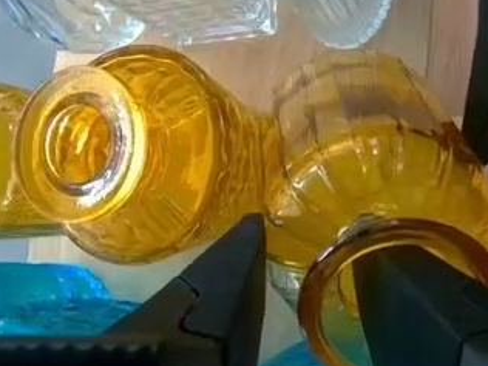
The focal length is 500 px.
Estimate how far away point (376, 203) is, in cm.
10.4
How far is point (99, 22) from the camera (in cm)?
22.0
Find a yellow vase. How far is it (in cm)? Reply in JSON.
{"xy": [141, 167], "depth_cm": 13.5}
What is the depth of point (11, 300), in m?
0.185
